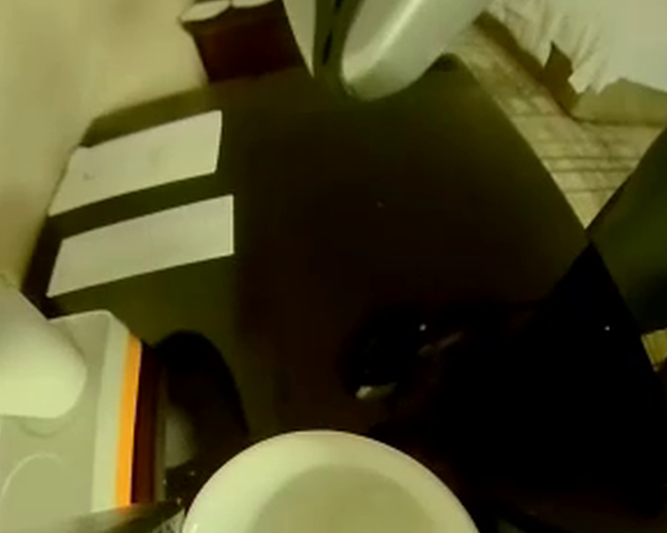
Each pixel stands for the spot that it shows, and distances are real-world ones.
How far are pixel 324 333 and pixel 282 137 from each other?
23.3 cm

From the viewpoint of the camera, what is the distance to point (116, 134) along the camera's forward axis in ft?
1.375

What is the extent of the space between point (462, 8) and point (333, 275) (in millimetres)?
203

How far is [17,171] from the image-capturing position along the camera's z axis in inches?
12.36

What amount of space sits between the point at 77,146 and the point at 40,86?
0.320ft

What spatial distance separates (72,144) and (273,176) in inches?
13.03

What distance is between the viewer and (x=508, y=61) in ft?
6.390

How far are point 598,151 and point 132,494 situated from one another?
6.652ft

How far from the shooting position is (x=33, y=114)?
344 millimetres

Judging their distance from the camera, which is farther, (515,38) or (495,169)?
(515,38)

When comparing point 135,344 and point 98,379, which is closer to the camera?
point 98,379

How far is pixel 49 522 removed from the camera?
0.132 metres

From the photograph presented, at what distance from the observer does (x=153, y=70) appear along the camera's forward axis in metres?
0.698

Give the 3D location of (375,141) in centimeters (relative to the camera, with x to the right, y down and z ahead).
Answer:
(4.2, -12.9, 35.4)

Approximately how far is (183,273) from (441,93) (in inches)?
14.20

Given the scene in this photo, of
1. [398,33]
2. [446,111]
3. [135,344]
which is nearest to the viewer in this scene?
[398,33]

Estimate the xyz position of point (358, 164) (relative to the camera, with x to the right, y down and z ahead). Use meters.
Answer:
(0.024, -0.098, 0.335)

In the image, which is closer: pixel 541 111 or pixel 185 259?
pixel 185 259

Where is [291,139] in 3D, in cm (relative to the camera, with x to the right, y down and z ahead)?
(-4.3, -13.6, 36.6)

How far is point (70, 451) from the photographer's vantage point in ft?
0.516

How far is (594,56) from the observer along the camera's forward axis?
1.241m

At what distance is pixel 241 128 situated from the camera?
0.386 meters

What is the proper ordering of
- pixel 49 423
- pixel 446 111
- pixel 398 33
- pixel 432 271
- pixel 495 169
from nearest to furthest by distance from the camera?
pixel 398 33
pixel 49 423
pixel 432 271
pixel 495 169
pixel 446 111
